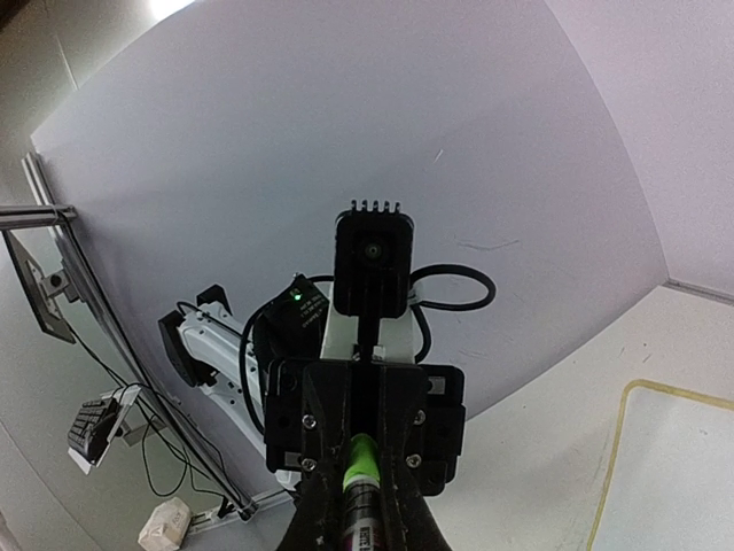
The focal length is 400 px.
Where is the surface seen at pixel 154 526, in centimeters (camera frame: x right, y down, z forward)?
(-45.8, 55.7, 67.8)

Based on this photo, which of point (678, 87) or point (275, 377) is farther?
point (678, 87)

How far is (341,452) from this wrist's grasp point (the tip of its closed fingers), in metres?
0.025

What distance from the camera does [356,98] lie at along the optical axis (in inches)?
24.47

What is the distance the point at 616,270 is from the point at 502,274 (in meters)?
0.264

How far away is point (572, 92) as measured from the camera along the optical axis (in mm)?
634

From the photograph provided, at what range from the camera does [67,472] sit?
3.192 ft

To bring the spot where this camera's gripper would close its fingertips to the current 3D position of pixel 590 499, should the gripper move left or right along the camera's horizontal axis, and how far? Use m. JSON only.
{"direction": "right", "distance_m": 0.287}

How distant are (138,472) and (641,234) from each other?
1.465m

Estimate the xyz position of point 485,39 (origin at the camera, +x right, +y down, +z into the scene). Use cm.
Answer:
(23.2, -43.5, 61.2)

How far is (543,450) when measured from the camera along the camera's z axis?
515 mm

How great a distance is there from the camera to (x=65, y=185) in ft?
1.992

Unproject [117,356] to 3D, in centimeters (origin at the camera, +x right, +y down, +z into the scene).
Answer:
(-46.3, 15.3, 64.9)

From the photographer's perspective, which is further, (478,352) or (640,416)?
(478,352)

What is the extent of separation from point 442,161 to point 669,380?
0.521 metres

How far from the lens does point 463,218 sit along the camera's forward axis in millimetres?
663

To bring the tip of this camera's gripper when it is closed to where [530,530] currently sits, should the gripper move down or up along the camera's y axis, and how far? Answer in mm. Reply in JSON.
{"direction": "down", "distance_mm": 269}

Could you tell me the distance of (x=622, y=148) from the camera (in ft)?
2.140

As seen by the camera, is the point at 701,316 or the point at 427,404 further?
the point at 701,316

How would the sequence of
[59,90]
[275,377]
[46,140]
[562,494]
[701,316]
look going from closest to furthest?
1. [275,377]
2. [562,494]
3. [701,316]
4. [46,140]
5. [59,90]

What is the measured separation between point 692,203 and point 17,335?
171.6 cm

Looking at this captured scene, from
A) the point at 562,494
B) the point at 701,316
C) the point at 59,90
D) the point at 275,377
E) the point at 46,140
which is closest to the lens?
the point at 275,377

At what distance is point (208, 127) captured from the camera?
61.3 cm

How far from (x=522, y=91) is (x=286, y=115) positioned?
42.9cm

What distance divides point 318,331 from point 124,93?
2.083 ft

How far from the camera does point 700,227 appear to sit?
0.540 metres

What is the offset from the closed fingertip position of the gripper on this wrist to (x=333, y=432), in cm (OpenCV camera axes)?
(-1.2, 0.4, 3.9)
